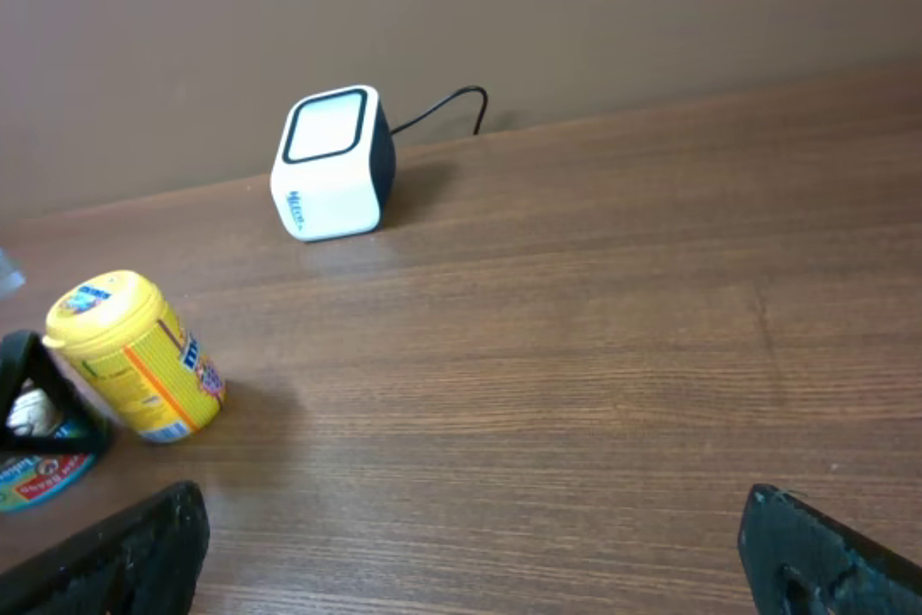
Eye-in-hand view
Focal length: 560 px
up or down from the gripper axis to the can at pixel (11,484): down
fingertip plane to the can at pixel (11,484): 16.1 centimetres
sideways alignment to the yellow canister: 18.2 centimetres left
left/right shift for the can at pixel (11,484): 25.7 centimetres left
